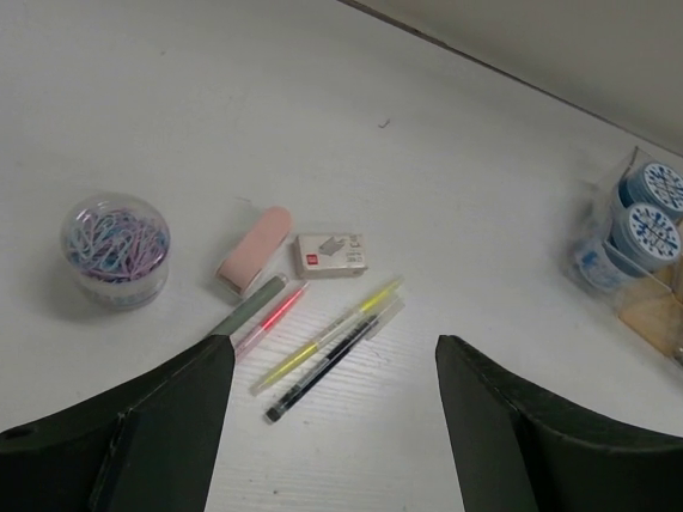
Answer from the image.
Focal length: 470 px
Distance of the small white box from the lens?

~36.0 cm.

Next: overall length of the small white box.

~5.5 cm.

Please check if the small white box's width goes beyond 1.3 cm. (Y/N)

Y.

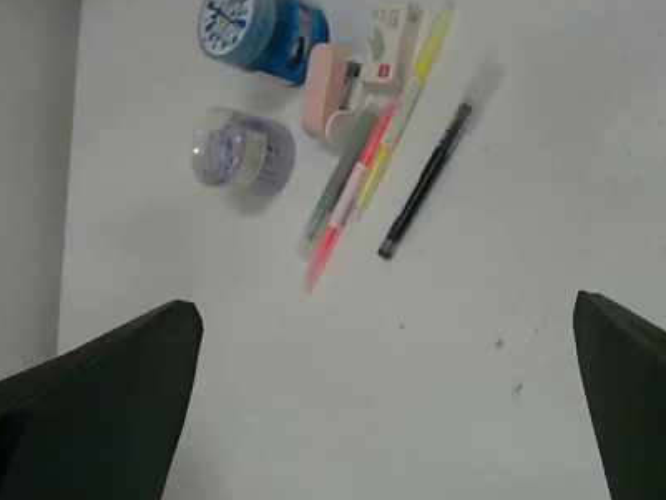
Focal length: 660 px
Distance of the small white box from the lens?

~42.7 cm.

